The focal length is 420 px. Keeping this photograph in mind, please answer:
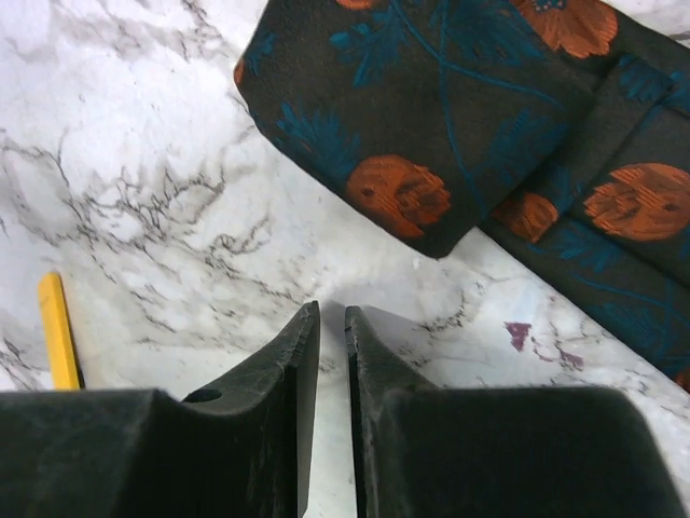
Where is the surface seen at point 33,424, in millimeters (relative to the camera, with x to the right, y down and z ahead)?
(-24, 13, 32)

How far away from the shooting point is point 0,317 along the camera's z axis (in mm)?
229

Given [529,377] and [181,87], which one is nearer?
[529,377]

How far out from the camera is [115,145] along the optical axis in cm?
18.4

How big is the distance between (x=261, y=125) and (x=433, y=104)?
4.2 centimetres

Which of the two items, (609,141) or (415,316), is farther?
(415,316)

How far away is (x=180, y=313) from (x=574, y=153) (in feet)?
0.519

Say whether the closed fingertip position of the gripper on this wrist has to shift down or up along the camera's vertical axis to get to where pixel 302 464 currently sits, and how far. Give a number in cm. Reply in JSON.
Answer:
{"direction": "down", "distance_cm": 3.1}

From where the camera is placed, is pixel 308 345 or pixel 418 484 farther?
pixel 308 345

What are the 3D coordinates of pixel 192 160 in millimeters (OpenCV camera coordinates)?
(-63, -41, 170)

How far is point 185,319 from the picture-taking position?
0.595ft

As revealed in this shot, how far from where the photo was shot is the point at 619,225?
11.1 cm

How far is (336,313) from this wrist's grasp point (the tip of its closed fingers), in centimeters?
0.6

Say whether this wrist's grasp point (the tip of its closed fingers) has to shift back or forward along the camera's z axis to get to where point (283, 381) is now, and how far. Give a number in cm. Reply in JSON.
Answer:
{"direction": "back", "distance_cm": 6.5}

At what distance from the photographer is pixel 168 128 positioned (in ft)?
0.566

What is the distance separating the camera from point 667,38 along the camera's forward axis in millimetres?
105

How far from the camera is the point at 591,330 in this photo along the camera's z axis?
0.410 ft

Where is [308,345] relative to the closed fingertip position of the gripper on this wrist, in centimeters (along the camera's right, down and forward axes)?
(-0.5, 0.4, -3.1)

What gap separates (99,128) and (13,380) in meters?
0.153

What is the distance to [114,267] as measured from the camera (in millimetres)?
193

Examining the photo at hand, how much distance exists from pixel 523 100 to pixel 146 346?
181 mm

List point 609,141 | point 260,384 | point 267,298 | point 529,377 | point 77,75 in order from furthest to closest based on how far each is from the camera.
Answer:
point 77,75
point 267,298
point 529,377
point 609,141
point 260,384

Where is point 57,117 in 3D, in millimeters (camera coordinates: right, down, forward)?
(-136, -68, 195)

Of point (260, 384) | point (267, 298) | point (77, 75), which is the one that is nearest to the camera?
point (260, 384)

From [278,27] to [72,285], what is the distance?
0.174m

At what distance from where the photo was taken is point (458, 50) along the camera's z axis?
3.39 inches

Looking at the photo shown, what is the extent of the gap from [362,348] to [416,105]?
0.057 metres
